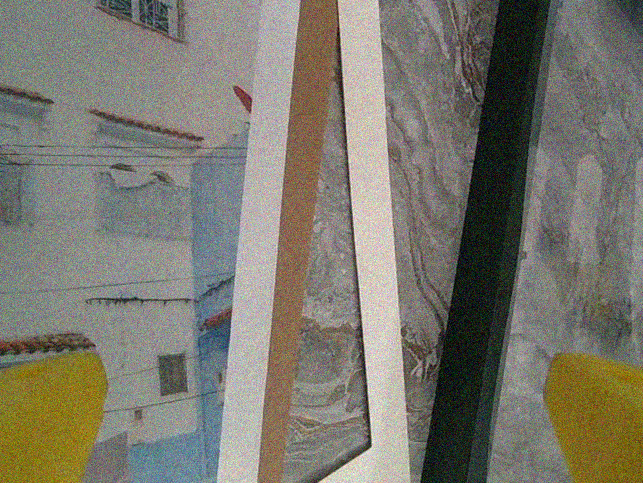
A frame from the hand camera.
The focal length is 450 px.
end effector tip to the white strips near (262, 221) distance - 8.2 cm
